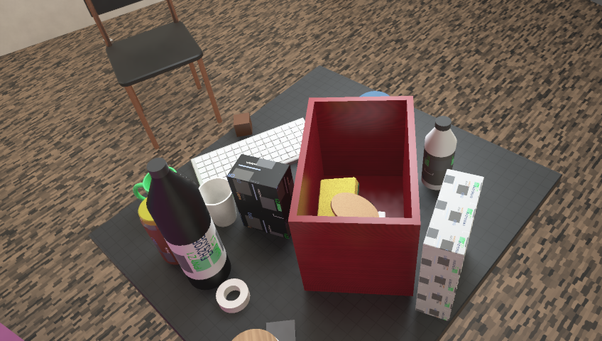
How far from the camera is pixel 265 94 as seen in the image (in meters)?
2.84

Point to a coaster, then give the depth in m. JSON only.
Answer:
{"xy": [352, 206], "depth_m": 0.835}

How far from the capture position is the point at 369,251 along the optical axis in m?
0.77

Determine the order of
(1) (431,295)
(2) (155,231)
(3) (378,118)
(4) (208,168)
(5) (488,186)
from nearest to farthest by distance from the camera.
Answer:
(1) (431,295) < (2) (155,231) < (3) (378,118) < (5) (488,186) < (4) (208,168)

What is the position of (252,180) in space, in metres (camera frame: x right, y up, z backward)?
(-0.091, -0.019, -0.882)

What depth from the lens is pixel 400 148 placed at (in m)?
0.99

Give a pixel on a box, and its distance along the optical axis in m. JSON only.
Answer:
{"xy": [263, 193], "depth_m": 0.891}

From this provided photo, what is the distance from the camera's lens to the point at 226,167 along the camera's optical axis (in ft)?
3.67

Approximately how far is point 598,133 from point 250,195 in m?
2.10

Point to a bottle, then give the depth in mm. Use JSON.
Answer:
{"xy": [187, 226], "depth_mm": 777}

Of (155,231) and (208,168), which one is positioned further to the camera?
(208,168)

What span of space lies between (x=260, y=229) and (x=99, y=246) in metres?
0.36

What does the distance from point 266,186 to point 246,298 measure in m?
0.21

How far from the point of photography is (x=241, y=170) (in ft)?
2.96

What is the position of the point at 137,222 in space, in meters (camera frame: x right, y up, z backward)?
(-0.366, -0.117, -1.059)

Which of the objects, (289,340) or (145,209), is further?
(145,209)

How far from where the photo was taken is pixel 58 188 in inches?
98.94

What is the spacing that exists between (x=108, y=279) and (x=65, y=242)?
1.148 feet

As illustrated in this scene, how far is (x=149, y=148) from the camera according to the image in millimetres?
2643

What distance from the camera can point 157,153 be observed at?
102.47 inches
